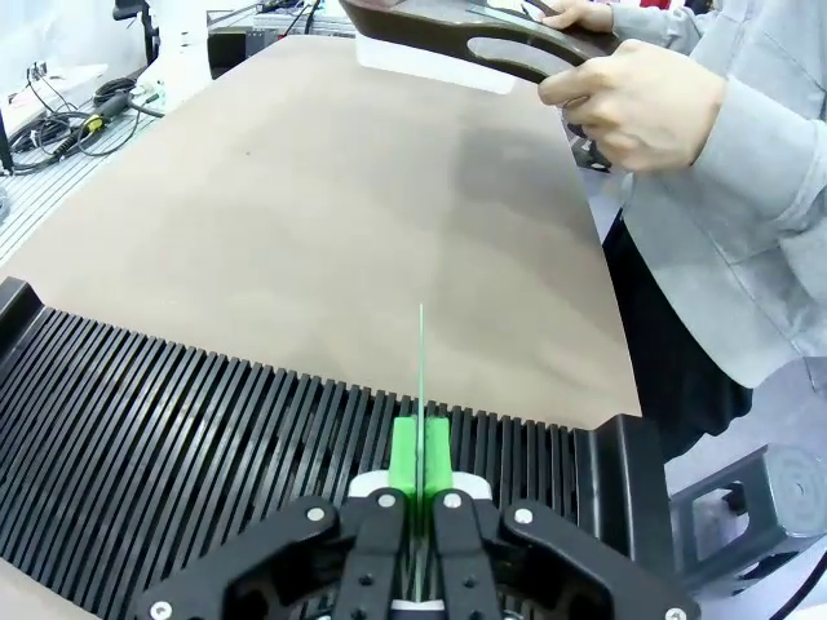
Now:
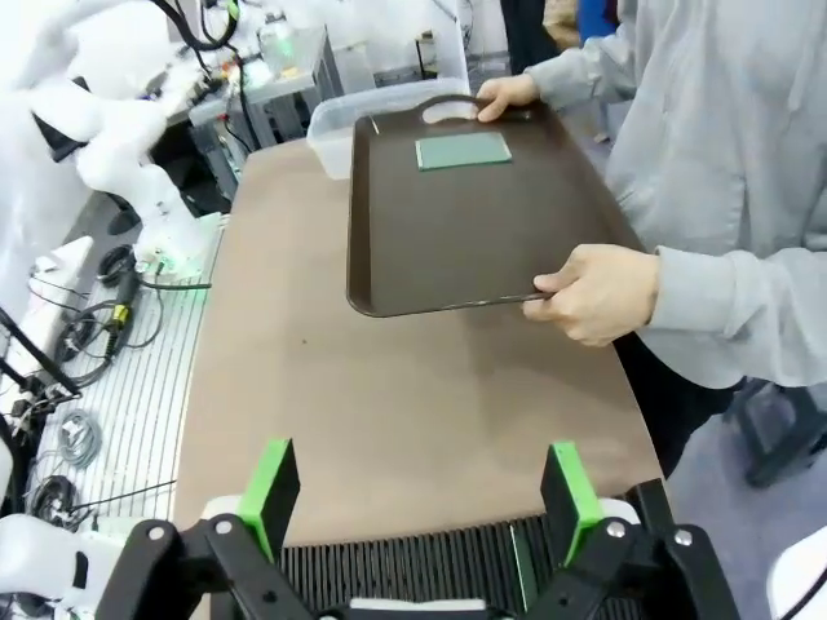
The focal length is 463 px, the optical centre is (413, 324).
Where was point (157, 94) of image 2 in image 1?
out of view
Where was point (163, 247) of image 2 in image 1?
[166, 81]
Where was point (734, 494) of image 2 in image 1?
hidden
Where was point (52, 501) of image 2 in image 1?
out of view
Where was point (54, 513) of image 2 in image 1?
out of view
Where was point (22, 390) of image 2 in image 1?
out of view
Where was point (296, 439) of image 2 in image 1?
[181, 226]
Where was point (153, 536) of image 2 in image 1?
on the gripper
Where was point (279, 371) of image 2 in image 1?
[208, 167]
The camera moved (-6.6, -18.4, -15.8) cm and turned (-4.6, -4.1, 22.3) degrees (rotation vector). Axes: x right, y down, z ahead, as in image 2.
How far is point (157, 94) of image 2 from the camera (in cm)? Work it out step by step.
Same point in image 1: out of view, so can't triangulate
Depth by eye ~ 188.1 cm
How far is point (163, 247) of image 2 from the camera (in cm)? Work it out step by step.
Same point in image 1: (166, 81)
Lens distortion: too large to triangulate
Depth by eye ~ 97.0 cm
